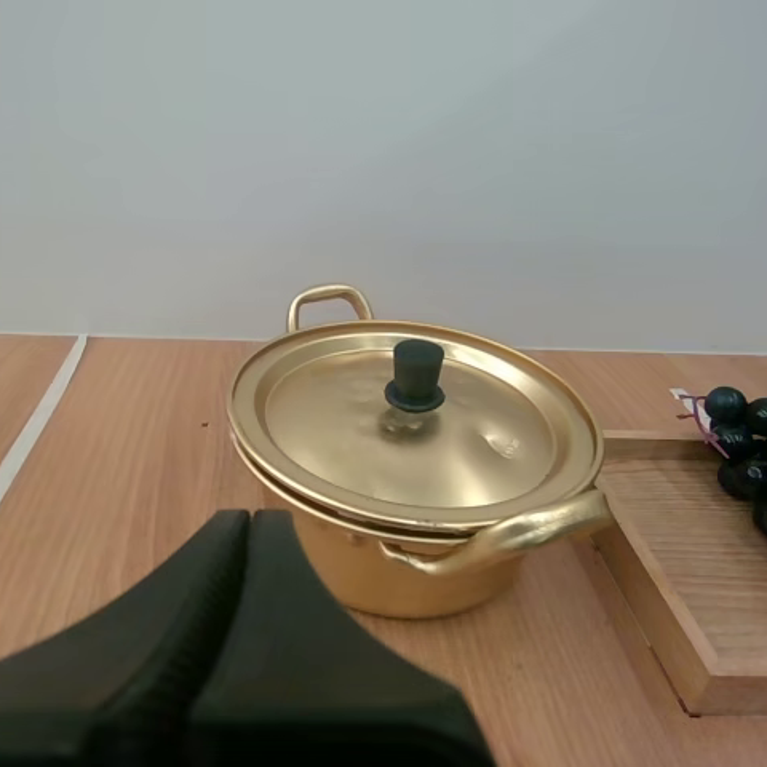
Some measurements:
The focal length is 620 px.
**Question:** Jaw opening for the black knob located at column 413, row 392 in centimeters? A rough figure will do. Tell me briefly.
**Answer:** roughly 2 centimetres

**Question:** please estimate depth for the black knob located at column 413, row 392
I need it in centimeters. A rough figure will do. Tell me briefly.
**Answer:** It's about 28 centimetres away.

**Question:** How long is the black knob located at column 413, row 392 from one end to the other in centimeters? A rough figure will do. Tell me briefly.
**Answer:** Estimated 3 centimetres.

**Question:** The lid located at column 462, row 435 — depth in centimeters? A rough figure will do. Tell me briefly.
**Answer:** Maybe 27 centimetres.

